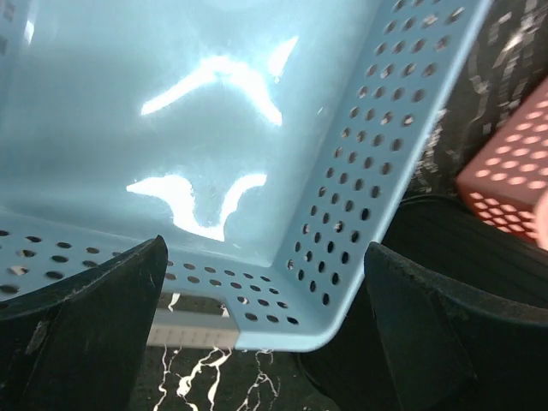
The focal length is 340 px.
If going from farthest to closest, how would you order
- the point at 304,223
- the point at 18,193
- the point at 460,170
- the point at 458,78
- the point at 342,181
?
the point at 460,170 > the point at 458,78 > the point at 304,223 > the point at 342,181 > the point at 18,193

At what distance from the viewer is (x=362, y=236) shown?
20.2 cm

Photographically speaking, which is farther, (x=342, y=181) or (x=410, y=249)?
(x=410, y=249)

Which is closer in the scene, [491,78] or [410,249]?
[410,249]

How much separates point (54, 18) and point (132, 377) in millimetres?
176

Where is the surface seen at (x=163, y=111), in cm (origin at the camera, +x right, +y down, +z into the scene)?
(-6.4, -5.9, 20.4)

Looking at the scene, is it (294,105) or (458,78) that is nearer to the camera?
(294,105)

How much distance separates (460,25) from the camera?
0.183 metres

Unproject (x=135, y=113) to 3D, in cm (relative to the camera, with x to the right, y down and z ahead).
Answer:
(-7.8, -5.6, 19.8)

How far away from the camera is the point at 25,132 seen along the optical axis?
0.179 m

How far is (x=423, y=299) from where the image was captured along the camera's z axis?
9.4 centimetres

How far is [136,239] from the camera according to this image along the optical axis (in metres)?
0.221

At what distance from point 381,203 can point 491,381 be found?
137mm

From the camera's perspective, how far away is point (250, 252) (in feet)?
0.848

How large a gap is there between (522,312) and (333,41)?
0.693 feet

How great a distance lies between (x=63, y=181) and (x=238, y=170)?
0.107m

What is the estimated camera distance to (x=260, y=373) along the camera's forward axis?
0.307 m

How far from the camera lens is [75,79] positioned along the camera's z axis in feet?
0.592

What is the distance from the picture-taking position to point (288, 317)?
0.207m

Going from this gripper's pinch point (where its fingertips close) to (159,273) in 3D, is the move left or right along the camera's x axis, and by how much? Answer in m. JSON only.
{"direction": "left", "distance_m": 0.044}

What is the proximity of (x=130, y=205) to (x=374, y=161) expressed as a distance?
0.514ft

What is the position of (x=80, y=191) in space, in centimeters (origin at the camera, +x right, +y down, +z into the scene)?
(-11.2, -1.0, 19.9)

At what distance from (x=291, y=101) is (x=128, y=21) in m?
0.110

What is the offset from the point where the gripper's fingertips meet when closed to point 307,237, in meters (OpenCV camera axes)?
(0.031, 0.003, 0.095)

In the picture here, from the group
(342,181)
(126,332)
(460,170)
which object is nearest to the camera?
(126,332)

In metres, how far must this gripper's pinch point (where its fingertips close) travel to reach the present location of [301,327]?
0.077

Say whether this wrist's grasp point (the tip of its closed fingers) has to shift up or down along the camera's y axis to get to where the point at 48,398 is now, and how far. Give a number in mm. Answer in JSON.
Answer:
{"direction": "down", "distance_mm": 23}
